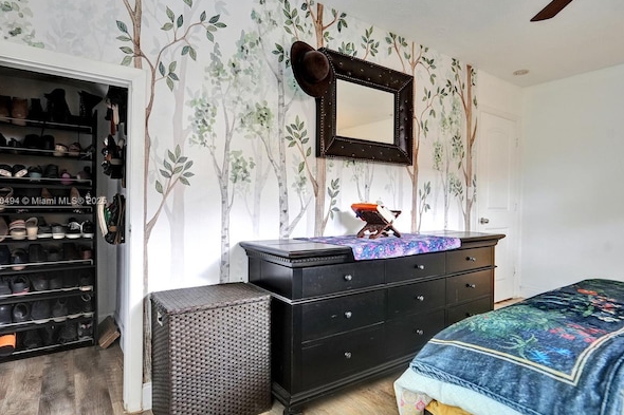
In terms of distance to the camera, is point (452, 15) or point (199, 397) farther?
point (452, 15)

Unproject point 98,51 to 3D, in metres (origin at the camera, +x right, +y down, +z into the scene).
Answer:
(-1.11, -0.82, 1.84)

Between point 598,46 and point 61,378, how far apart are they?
502 cm

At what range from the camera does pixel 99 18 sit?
72.4 inches

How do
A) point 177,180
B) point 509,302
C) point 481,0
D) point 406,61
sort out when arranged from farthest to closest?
point 509,302, point 406,61, point 481,0, point 177,180

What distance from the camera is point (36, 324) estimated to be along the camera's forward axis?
2686mm

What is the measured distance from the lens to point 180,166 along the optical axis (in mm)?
2075

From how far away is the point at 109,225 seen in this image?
2.45m

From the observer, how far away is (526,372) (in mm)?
1106

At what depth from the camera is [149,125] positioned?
1.98 metres

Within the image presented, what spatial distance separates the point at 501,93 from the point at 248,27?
319 centimetres

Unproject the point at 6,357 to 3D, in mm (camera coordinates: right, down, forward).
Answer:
(-2204, 1083, 2581)

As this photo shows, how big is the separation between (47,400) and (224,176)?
1652 mm

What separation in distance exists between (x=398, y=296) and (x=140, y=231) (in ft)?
5.26

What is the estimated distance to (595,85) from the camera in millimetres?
3779

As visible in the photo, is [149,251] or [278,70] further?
[278,70]

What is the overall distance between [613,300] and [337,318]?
1.35 m

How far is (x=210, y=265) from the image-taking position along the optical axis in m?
2.19

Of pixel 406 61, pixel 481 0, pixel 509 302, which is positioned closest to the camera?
pixel 481 0

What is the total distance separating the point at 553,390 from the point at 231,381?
4.61 ft

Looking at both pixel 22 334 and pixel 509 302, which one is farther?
pixel 509 302

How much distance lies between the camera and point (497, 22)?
2788 mm

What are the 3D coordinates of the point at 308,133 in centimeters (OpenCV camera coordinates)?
(-3, -53, 256)
